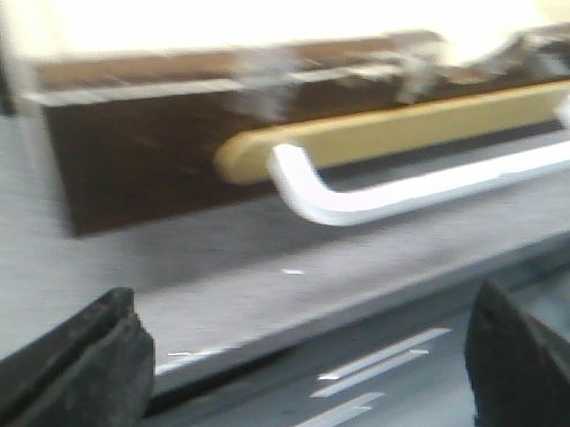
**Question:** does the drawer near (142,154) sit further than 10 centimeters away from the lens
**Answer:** Yes

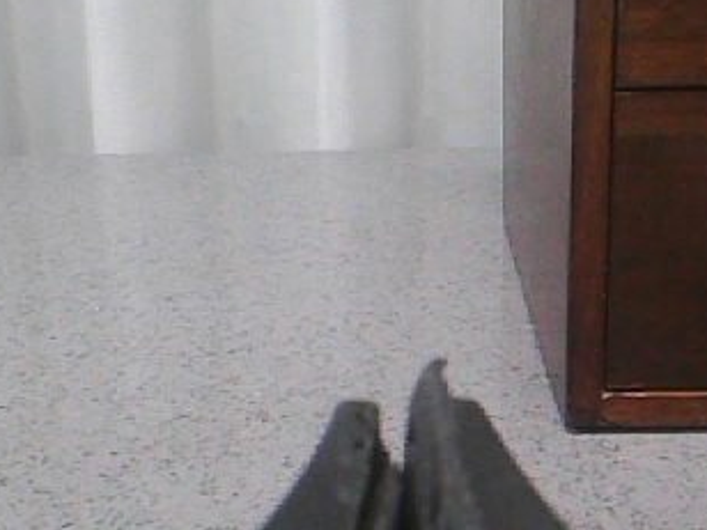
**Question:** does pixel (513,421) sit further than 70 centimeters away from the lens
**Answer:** No

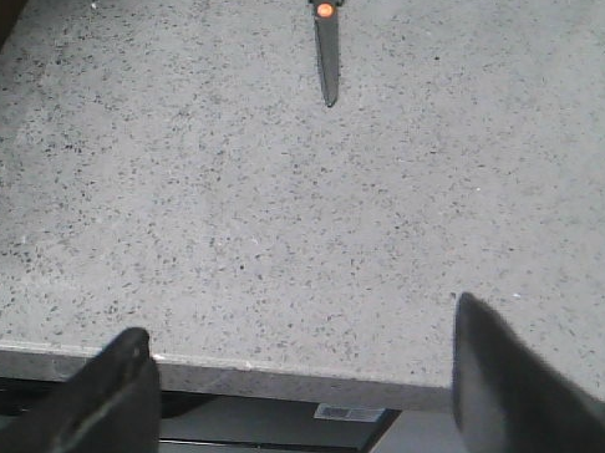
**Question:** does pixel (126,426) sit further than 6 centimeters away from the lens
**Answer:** Yes

